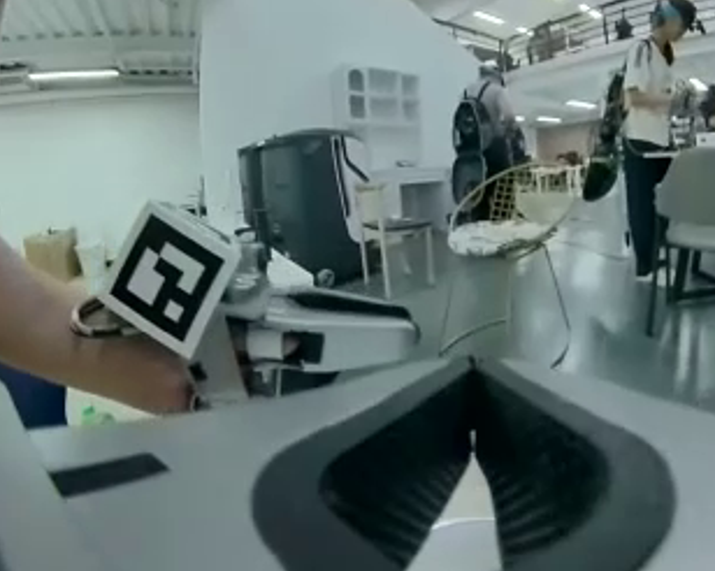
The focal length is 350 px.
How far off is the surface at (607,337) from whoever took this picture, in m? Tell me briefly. It's roughly 1.26 meters from the lens.
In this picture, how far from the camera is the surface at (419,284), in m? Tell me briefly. 2.41 meters, roughly.
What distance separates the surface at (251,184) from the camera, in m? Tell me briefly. Roughly 2.67 meters from the viewpoint.
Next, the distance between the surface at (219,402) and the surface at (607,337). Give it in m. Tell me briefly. Estimated: 1.53 meters.
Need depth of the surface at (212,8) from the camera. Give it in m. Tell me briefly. Roughly 2.14 meters from the viewpoint.
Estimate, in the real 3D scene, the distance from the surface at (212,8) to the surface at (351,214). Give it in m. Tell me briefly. Around 1.87 meters.
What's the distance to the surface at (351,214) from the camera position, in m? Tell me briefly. I'd say 2.50 meters.
